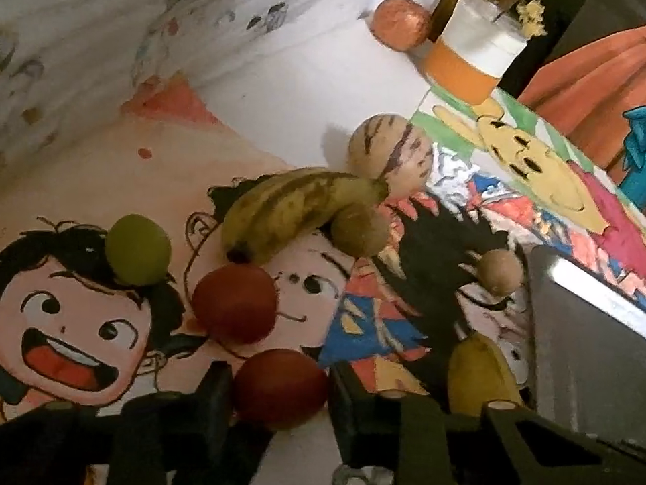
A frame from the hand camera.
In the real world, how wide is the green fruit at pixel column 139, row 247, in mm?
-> 25 millimetres
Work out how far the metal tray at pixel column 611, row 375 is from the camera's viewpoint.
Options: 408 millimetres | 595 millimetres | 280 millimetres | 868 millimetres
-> 280 millimetres
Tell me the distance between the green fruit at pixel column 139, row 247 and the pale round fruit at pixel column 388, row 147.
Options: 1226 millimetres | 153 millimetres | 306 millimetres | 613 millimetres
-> 153 millimetres
